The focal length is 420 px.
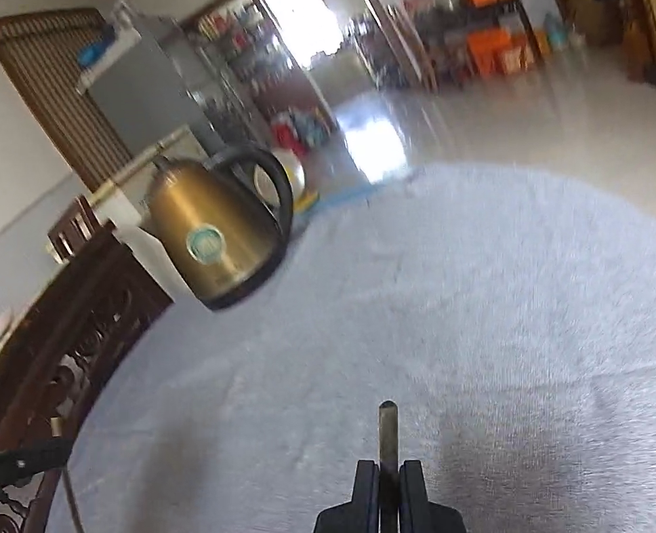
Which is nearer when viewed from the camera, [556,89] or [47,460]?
[47,460]

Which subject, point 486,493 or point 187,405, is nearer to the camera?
point 486,493

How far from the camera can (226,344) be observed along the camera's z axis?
51.9 cm

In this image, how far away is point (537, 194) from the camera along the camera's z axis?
0.43m

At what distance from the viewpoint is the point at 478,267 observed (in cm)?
38.0

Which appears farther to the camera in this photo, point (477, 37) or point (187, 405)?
point (477, 37)

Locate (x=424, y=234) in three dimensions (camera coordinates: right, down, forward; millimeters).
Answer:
(111, -39, 477)

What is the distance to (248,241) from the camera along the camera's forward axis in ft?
1.91

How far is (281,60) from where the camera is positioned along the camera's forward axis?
4164 millimetres

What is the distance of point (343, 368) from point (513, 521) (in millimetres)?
209

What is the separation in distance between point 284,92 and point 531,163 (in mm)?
3222

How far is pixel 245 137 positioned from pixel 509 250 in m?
3.18

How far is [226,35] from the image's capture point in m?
3.98

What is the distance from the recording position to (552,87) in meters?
2.64

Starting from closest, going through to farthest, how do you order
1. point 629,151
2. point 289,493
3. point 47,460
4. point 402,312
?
1. point 47,460
2. point 289,493
3. point 402,312
4. point 629,151

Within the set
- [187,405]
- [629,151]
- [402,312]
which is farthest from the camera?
[629,151]

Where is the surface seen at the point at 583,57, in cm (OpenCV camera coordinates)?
(228.9, -220.1, 311.8)

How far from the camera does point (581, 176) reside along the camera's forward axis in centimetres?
151.8

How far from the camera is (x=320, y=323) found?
1.444 feet

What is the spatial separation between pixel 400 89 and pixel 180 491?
484.0 cm

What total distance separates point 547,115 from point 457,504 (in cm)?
262.0

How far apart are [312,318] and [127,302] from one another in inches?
25.09

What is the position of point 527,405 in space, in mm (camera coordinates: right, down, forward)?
(131, 88, 239)
